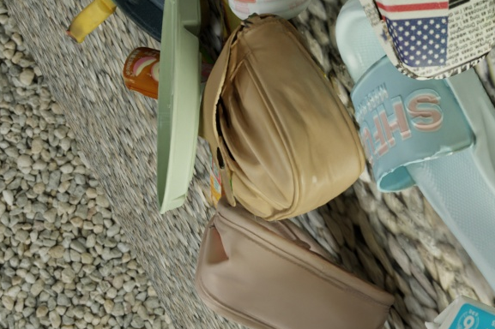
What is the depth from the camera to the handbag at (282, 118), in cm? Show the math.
Opposite edges: (241, 23), (310, 211)
Real size across the view ≈ 16.2 cm
Apparent size = √((310 - 241)² + (211 - 23)²) = 200 px
Focal length ≈ 790 px
Distance from the camera = focal length · real size / apparent size = 790 · 16.2 / 200 = 64.0 cm
